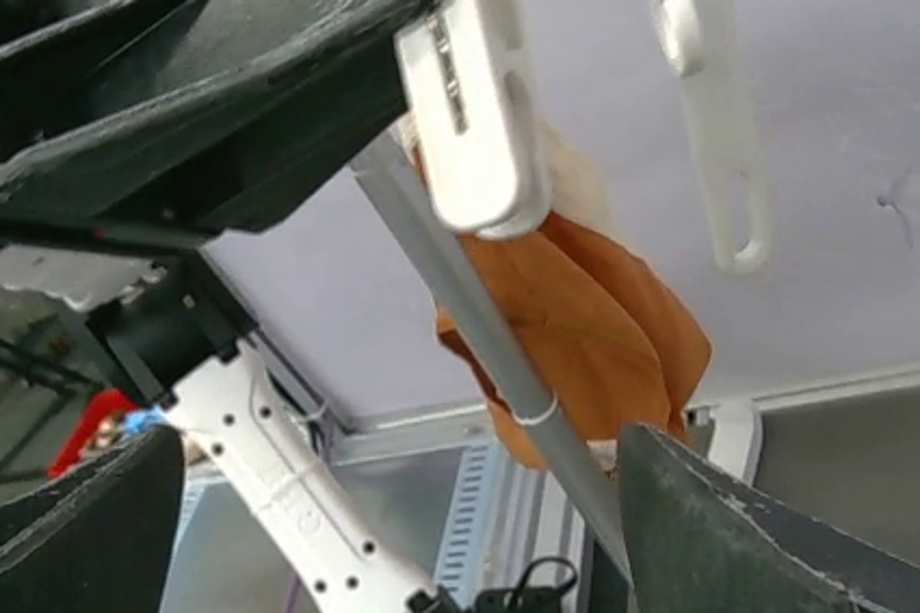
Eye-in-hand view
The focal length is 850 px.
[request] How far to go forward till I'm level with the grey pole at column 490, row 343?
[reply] Around 16.2 cm
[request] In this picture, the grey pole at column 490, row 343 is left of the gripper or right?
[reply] Right
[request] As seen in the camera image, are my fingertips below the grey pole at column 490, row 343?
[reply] Yes
